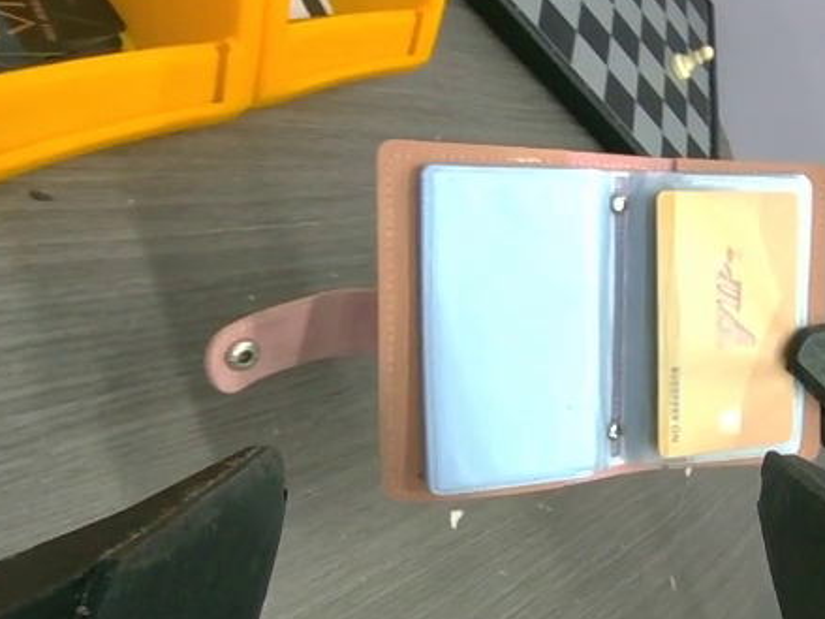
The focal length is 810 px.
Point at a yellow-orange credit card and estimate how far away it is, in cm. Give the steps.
Position in the image: (724, 232)
Endpoints: (728, 192), (728, 450)
Size in the image = 450 - 192 = 258 px
Actual size ≈ 8.4 cm
Distance from the camera = focal length · actual size / size in the image = 810 · 8.4 / 258 = 26.4 cm
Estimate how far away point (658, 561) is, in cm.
48.7
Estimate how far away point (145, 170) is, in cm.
29.3
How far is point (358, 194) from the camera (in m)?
0.374
